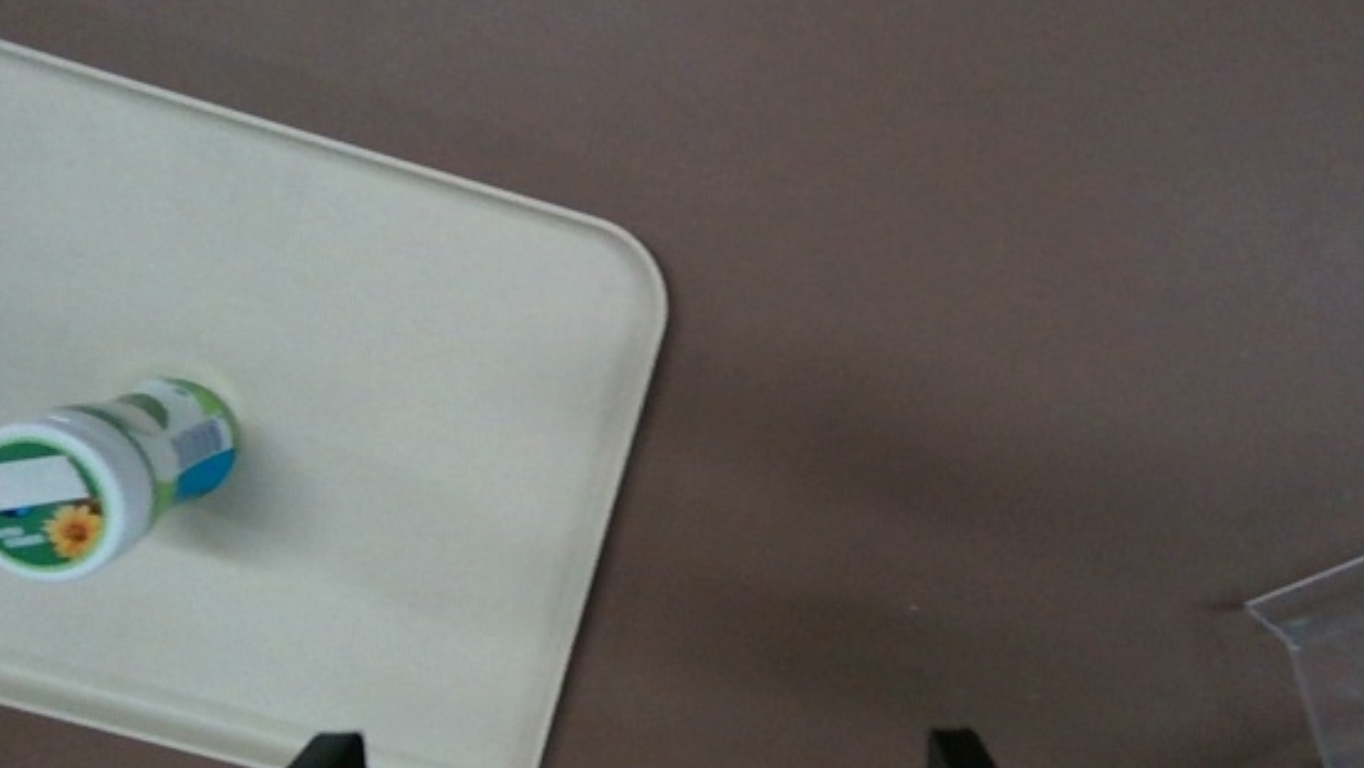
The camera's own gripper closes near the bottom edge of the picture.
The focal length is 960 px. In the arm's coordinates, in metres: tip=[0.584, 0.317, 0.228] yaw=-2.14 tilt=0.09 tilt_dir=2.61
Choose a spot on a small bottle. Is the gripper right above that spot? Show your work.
Small bottle: at (92, 479)
Spot straight below the gripper: (687, 415)
Error right in the picture ≈ -0.191 m
Error up in the picture ≈ 0.002 m
Picture right, in the arm's axes = (cos(yaw), sin(yaw)) = (cos(-2.14), sin(-2.14)) = (-0.539, -0.842)
Picture up, in the arm's axes = (-sin(yaw), cos(yaw)) = (0.842, -0.539)
Move = error right · picture right + error up · picture up = -0.191 · (-0.539, -0.842) + 0.002 · (0.842, -0.539) = (0.105, 0.160) m
Goal = tip + move = (0.584, 0.317) + (0.105, 0.160) = (0.689, 0.477) m
Length of the move = √(0.105² + 0.160²) = 0.191 m
Lined up (within 0.02 m)? 0.191 ≥ 0.02, so no
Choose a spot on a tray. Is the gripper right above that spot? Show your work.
Tray: at (451, 457)
Spot straight below the gripper: (687, 415)
Error right in the picture ≈ -0.097 m
Error up in the picture ≈ -0.014 m
Picture right, in the arm's axes = (cos(yaw), sin(yaw)) = (cos(-2.14), sin(-2.14)) = (-0.539, -0.842)
Picture up, in the arm's axes = (-sin(yaw), cos(yaw)) = (0.842, -0.539)
Move = error right · picture right + error up · picture up = -0.097 · (-0.539, -0.842) + (-0.014) · (0.842, -0.539) = (0.040, 0.089) m
Goal = tip + move = (0.584, 0.317) + (0.040, 0.089) = (0.624, 0.406) m
Length of the move = √(0.040² + 0.089²) = 0.098 m
Lined up (within 0.02 m)? 0.098 ≥ 0.02, so no
